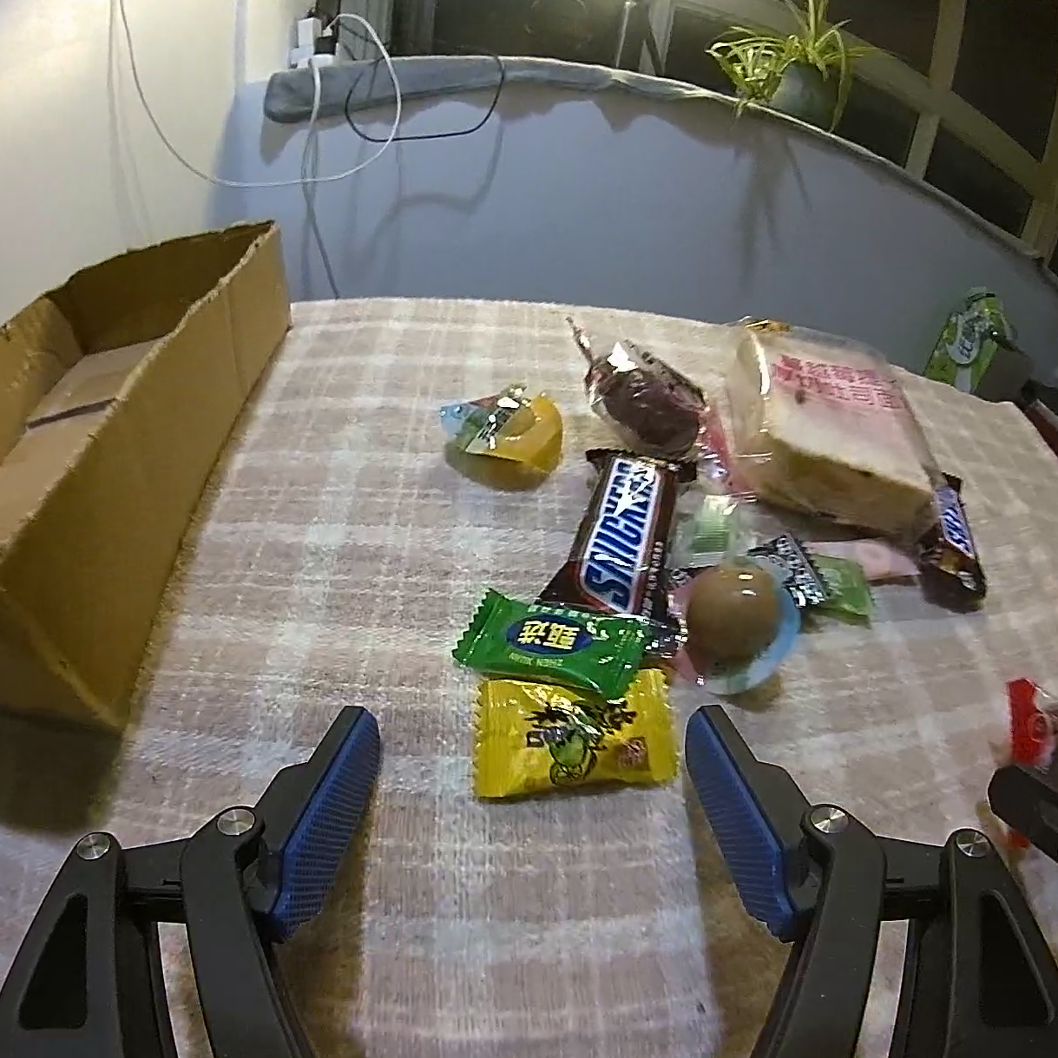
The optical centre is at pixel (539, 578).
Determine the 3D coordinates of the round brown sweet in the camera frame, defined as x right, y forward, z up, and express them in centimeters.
(5.2, 13.4, -1.0)
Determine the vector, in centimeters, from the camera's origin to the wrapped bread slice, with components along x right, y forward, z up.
(12.0, 18.6, 6.1)
